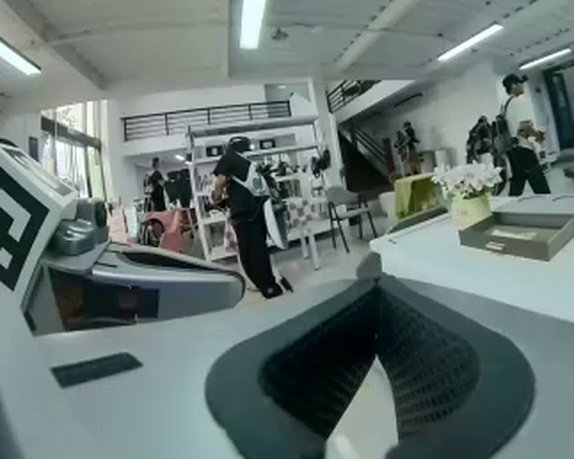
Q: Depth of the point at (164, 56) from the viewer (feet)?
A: 9.9 feet.
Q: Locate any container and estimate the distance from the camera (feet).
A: (534, 228), 1.6 feet
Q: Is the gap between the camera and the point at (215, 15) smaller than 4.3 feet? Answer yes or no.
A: No.
